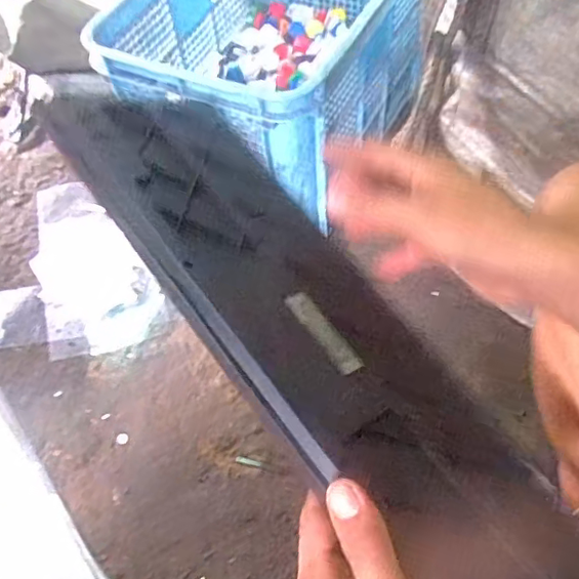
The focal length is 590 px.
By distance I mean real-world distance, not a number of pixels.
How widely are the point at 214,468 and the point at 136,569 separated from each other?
0.518 feet

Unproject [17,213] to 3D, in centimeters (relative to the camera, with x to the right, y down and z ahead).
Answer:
(-47.2, -12.9, 103.3)

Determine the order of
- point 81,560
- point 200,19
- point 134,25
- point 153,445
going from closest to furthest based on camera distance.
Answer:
1. point 81,560
2. point 153,445
3. point 134,25
4. point 200,19

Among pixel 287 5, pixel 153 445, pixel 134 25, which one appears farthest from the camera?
pixel 287 5

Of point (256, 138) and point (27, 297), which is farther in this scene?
point (27, 297)

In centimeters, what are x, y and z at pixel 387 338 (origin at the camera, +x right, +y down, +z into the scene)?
(6.5, 3.3, 38.6)

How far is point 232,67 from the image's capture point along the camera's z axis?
1.086 meters

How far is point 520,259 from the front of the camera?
12.57 inches

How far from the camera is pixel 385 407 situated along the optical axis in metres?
0.341

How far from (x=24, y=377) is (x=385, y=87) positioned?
2.405 feet

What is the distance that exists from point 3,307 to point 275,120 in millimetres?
517

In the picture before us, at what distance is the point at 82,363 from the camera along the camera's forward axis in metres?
0.869

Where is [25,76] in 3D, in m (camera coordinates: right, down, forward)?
(-0.504, -0.401, 1.161)

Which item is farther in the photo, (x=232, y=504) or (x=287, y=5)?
(x=287, y=5)

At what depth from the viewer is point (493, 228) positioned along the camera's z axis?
319 mm

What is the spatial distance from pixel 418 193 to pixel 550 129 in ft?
1.095

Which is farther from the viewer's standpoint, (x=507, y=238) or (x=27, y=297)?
(x=27, y=297)

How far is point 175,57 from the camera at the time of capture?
0.984 m

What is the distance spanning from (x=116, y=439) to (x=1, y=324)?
0.274 m

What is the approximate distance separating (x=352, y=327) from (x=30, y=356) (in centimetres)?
66.1

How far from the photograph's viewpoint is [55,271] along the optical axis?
95.5cm

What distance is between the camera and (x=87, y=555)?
2.293 feet

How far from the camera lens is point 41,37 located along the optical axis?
1.068m
